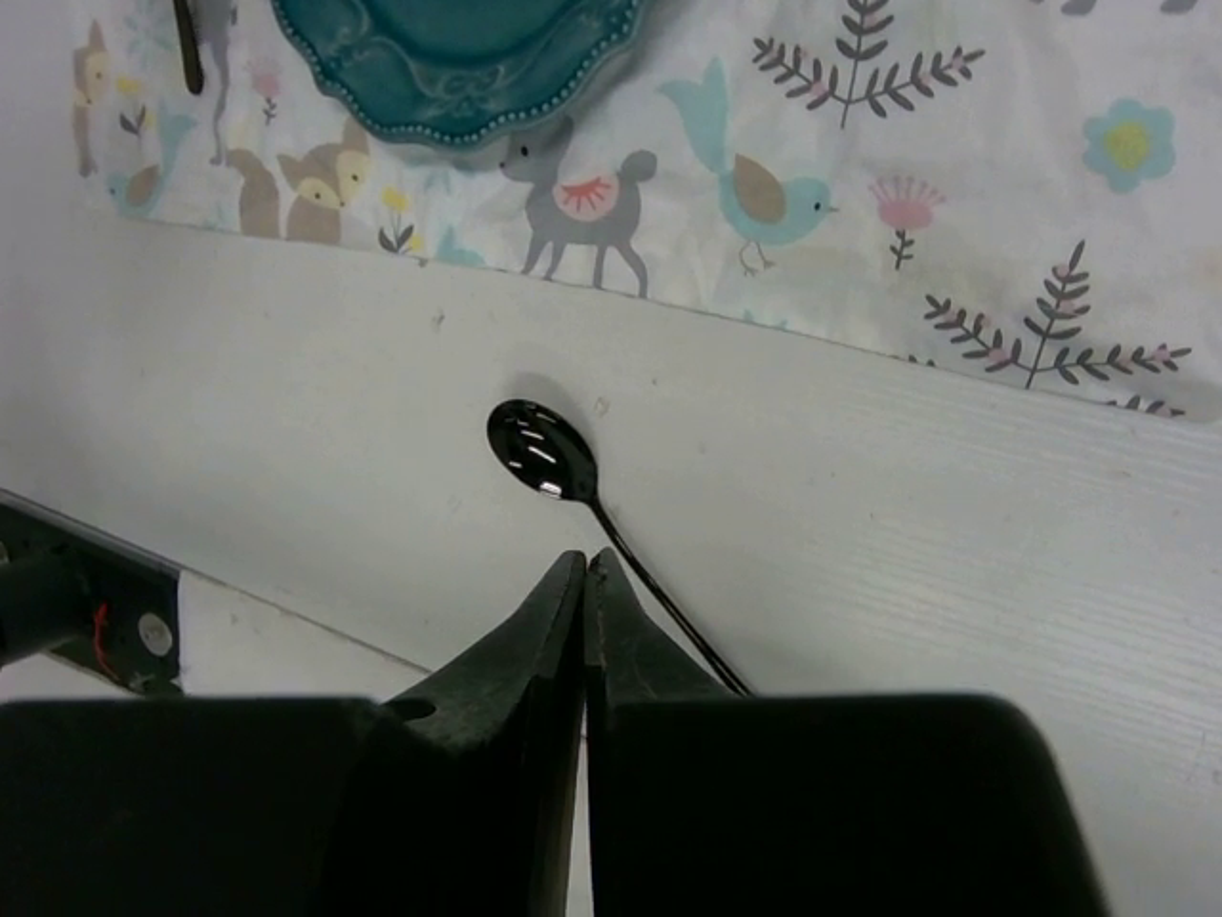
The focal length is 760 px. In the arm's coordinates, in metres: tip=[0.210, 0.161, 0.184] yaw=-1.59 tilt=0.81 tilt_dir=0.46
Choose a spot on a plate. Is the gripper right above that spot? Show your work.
Plate: pixel (455, 75)
Going straight down, the gripper lands at: (784, 445)
Offset right in the picture ≈ -0.132 m
Offset up in the picture ≈ 0.147 m
Picture right, in the arm's axes = (cos(yaw), sin(yaw)) = (cos(-1.59), sin(-1.59)) = (-0.019, -1.000)
Picture up, in the arm's axes = (-sin(yaw), cos(yaw)) = (1.000, -0.019)
Move = offset right * picture right + offset up * picture up = -0.132 * (-0.019, -1.000) + 0.147 * (1.000, -0.019) = (0.150, 0.129) m
New position = tip + move = (0.210, 0.161) + (0.150, 0.129) = (0.360, 0.290) m
Length of the move = sqrt(0.150^2 + 0.129^2) = 0.198 m
Lined up (within 0.02 m)? 0.198 >= 0.02, so no
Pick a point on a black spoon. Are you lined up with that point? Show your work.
Black spoon: pixel (537, 444)
Going straight down, the gripper lands at: (784, 445)
Offset right in the picture ≈ -0.099 m
Offset up in the picture ≈ -0.002 m
Picture right, in the arm's axes = (cos(yaw), sin(yaw)) = (cos(-1.59), sin(-1.59)) = (-0.019, -1.000)
Picture up, in the arm's axes = (-sin(yaw), cos(yaw)) = (1.000, -0.019)
Move = offset right * picture right + offset up * picture up = -0.099 * (-0.019, -1.000) + (-0.002) * (1.000, -0.019) = (0.000, 0.099) m
New position = tip + move = (0.210, 0.161) + (0.000, 0.099) = (0.210, 0.260) m
Length of the move = sqrt(0.000^2 + 0.099^2) = 0.099 m
Lined up (within 0.02 m)? 0.099 >= 0.02, so no
